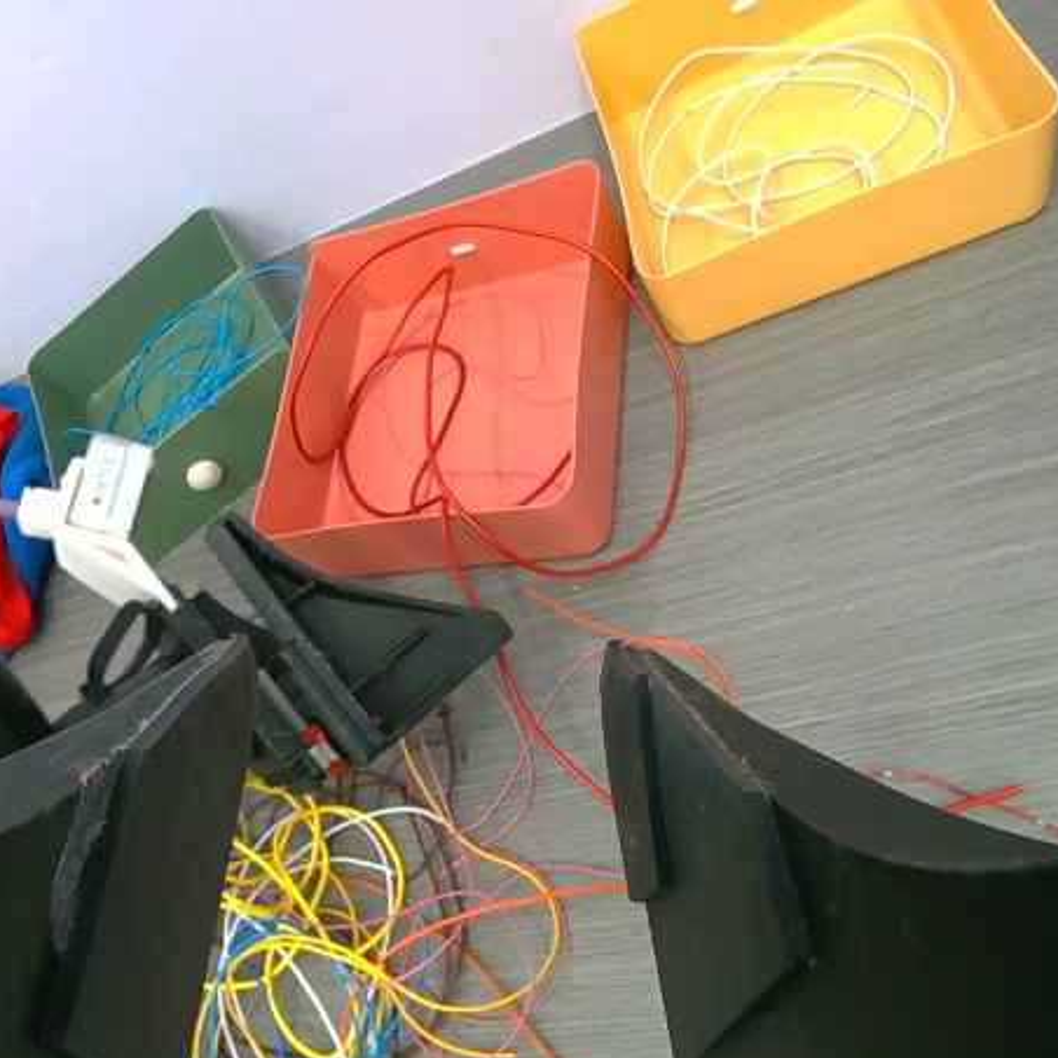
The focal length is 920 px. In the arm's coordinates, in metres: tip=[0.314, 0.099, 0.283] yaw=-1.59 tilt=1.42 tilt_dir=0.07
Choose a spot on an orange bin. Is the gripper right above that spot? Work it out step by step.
Orange bin: at (532, 321)
Going straight down, the gripper lands at: (774, 908)
Gap right in the picture ≈ -0.079 m
Gap up in the picture ≈ 0.327 m
Picture right, in the arm's axes = (cos(yaw), sin(yaw)) = (cos(-1.59), sin(-1.59)) = (-0.019, -1.000)
Picture up, in the arm's axes = (-sin(yaw), cos(yaw)) = (1.000, -0.019)
Move = gap right × picture right + gap up × picture up = -0.079 × (-0.019, -1.000) + 0.327 × (1.000, -0.019) = (0.329, 0.073) m
New position = tip + move = (0.314, 0.099) + (0.329, 0.073) = (0.643, 0.172) m
Distance to move = √(0.329² + 0.073²) = 0.337 m
Lined up (within 0.02 m)? 0.337 ≥ 0.02, so no
